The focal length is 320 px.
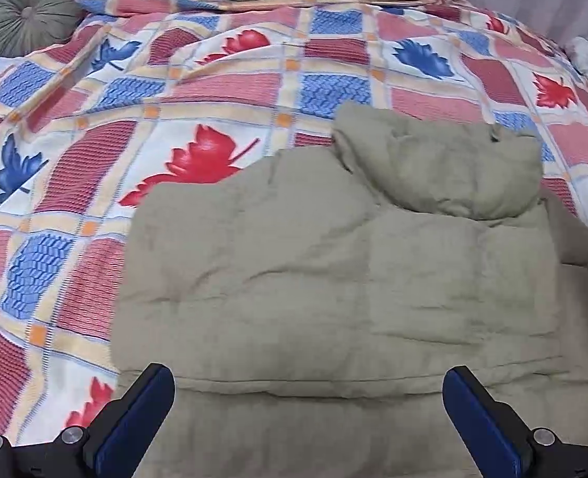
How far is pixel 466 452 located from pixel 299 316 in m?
0.155

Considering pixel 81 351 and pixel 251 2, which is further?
pixel 251 2

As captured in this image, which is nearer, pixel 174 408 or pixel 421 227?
pixel 174 408

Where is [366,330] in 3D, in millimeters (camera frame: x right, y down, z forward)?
(50, 62, 211)

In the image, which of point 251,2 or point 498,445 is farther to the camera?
point 251,2

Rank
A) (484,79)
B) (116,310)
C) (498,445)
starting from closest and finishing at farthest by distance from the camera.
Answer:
(498,445) → (116,310) → (484,79)

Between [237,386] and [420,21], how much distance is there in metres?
0.728

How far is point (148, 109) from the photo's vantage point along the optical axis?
1.235 ft

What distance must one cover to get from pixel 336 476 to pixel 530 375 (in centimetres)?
17.4

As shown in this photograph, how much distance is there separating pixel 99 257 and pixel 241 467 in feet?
0.718

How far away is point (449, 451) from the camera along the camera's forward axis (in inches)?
6.38

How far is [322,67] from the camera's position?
417mm

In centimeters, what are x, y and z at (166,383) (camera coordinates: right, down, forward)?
(-4.5, 4.9, 9.9)

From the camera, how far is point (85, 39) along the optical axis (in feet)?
1.449

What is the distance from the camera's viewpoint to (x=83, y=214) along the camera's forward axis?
0.295 m

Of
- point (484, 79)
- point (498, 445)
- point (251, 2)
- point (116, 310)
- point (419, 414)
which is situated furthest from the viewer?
point (251, 2)

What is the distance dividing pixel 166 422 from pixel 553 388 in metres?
0.302

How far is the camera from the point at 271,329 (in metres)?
0.209

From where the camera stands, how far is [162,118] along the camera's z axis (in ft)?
1.222

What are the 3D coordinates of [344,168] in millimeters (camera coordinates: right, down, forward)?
(47, -67, 299)

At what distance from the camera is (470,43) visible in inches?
19.64

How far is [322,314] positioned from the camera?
0.708ft

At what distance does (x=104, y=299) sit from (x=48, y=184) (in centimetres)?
20.5
